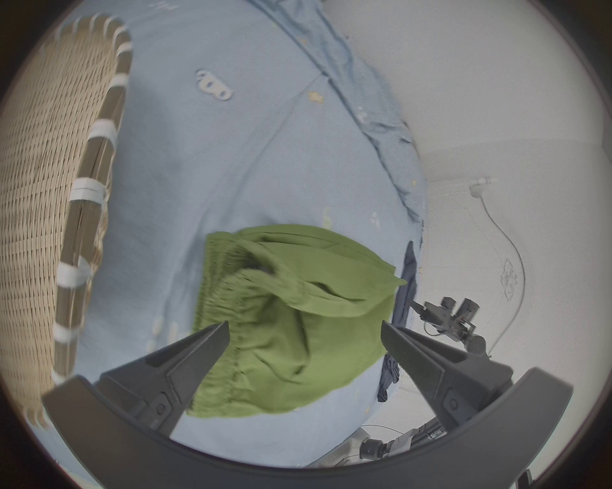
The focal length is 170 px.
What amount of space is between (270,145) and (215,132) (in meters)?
0.068

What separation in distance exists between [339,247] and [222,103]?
0.243 meters

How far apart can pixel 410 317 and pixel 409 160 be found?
2.542ft

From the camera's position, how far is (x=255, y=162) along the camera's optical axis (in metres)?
0.166

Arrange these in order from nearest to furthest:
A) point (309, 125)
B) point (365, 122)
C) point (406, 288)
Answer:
point (309, 125) < point (365, 122) < point (406, 288)

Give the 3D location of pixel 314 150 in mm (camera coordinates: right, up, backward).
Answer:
(13, 146, -236)

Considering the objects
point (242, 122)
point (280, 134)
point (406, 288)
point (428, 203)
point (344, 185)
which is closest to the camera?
point (242, 122)

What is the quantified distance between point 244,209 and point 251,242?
0.138 ft

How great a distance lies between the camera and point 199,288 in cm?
12.6

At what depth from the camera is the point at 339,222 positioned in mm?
276

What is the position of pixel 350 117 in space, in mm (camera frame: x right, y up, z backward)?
(109, 314, -338)

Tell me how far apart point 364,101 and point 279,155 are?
353mm

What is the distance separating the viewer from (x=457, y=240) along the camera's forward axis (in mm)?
799

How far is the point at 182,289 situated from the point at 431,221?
1.299 meters

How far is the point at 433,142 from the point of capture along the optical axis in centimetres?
112.7

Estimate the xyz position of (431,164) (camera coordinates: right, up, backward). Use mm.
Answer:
(1142, 735, -1189)

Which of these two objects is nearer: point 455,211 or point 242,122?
point 242,122

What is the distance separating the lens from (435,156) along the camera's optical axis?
1.177m

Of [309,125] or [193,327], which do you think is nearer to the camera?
[193,327]

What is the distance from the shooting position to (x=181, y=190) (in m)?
0.115

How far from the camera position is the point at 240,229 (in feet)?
0.511

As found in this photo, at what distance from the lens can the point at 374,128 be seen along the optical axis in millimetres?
379

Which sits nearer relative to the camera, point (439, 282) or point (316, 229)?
point (316, 229)
